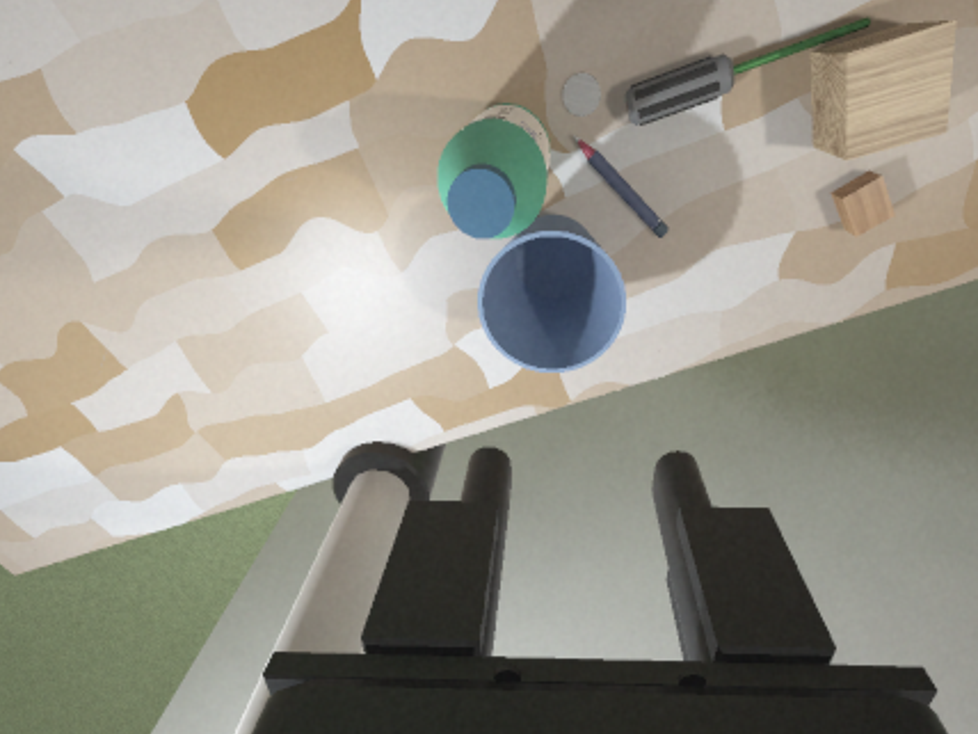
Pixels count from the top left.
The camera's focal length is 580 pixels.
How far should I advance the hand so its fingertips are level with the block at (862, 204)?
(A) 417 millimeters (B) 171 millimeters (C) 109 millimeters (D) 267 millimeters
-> D
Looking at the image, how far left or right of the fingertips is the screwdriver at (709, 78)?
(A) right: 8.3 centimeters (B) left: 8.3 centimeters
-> A
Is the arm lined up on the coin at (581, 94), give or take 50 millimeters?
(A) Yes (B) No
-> B
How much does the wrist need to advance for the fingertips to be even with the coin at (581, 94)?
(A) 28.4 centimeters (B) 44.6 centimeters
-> A
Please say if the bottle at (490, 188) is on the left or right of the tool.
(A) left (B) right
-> A
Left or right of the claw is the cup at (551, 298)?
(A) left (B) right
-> A
